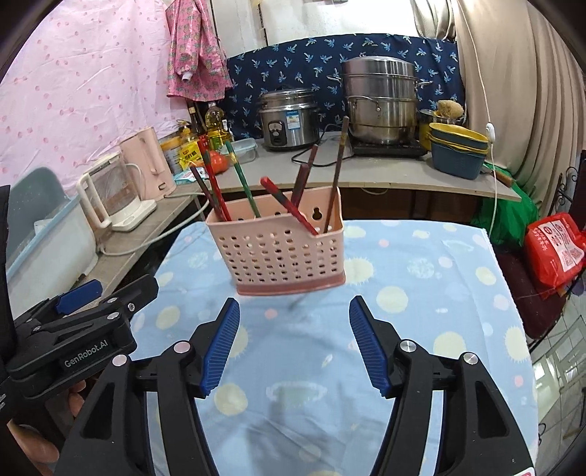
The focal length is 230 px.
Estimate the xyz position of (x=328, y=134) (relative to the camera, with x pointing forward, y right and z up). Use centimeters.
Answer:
(105.8, 17.4, 57.1)

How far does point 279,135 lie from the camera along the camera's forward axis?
0.823 meters

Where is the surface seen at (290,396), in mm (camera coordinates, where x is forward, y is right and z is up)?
(233, -4, -183)

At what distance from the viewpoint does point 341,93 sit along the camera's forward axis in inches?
35.76

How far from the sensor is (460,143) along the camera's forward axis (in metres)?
0.487

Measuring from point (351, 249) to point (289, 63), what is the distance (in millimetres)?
989

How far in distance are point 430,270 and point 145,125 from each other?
46.34 inches

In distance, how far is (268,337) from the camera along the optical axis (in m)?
0.305

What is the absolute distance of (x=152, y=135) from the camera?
510mm

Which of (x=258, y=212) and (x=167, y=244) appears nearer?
(x=258, y=212)

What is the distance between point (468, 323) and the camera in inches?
9.88

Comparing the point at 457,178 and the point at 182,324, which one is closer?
the point at 182,324

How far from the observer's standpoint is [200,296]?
0.385 meters

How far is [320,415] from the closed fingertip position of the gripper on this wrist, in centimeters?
18.0

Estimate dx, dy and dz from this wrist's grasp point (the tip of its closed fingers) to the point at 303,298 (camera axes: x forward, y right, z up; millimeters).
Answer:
(221, 12, -46)

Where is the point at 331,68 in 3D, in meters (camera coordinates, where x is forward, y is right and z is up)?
(0.819, 0.172, 0.837)

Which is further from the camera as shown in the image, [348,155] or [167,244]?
[348,155]

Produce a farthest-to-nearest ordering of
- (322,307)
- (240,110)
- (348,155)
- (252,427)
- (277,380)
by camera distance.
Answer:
1. (240,110)
2. (348,155)
3. (322,307)
4. (277,380)
5. (252,427)

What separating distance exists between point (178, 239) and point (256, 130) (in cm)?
89.6

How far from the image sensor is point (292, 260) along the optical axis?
324 millimetres

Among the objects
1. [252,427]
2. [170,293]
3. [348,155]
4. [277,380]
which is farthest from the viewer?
[348,155]

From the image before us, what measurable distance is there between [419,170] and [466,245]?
343 mm

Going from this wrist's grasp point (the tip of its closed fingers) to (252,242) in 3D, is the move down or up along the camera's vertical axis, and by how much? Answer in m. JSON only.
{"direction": "up", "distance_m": 0.042}

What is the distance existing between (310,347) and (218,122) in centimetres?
100.2

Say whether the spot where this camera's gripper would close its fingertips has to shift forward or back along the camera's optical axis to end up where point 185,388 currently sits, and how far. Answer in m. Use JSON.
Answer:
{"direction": "back", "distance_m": 0.075}

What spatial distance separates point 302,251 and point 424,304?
0.205 metres

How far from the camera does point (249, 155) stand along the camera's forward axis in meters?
0.833
